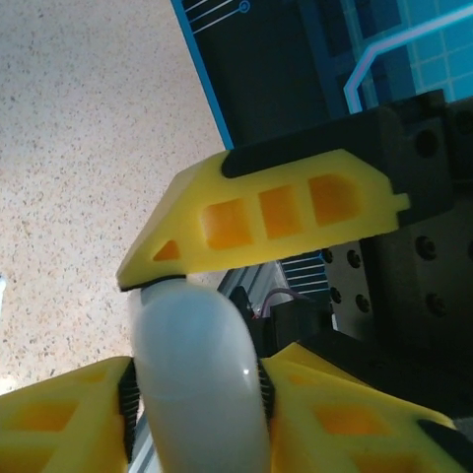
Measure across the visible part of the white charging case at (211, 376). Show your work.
True size ≈ 2.1 cm
Endpoints: (140, 388), (257, 370)
Size in pixels = √((257 - 140)² + (388 - 370)²) = 118 px
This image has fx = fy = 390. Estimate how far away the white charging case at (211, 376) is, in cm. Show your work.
Depth = focal length × true size / size in pixels = 390 × 2.1 / 118 = 6.9 cm
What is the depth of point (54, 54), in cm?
34.7
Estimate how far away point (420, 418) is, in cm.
6.5
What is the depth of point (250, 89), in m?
0.66
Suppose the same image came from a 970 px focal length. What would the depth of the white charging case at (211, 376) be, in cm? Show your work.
Depth = focal length × true size / size in pixels = 970 × 2.1 / 118 = 17.3 cm
